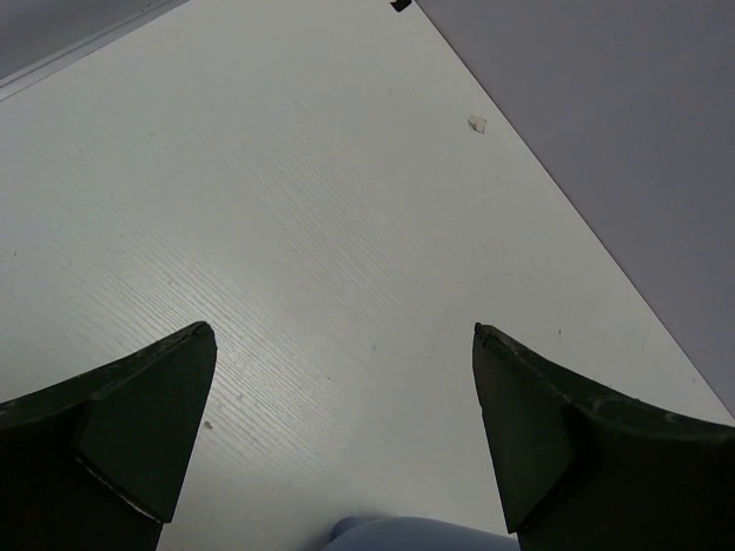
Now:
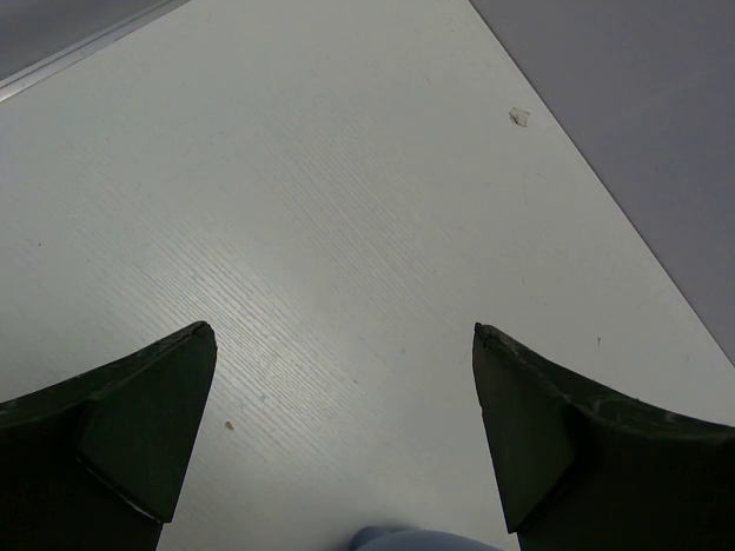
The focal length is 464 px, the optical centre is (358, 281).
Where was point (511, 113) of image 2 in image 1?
[470, 121]
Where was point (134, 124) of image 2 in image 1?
[107, 136]
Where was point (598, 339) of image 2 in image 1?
[560, 332]
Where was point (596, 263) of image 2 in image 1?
[555, 260]
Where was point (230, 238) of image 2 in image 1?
[204, 244]
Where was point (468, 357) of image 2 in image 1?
[437, 352]
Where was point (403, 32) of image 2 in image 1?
[365, 46]
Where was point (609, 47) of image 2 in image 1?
[556, 59]
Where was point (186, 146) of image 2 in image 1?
[158, 157]
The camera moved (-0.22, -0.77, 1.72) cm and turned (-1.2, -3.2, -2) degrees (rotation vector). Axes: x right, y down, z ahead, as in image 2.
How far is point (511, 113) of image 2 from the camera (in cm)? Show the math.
Same point in image 1: (470, 121)
Lens distortion: small
Corrected for the turn = (470, 121) rotated by (1.2, 3.2, 2) degrees = (505, 112)
Shift in x = 505 - 511 = -6 px, too small to triangulate
Depth by eye ~ 50.6 cm
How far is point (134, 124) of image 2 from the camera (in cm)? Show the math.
Same point in image 1: (107, 136)
Lens distortion: small
Corrected for the turn = (107, 136) rotated by (1.2, 3.2, 2) degrees = (143, 121)
Shift in x = 143 - 134 = 9 px, too small to triangulate
Depth by eye ~ 32.2 cm
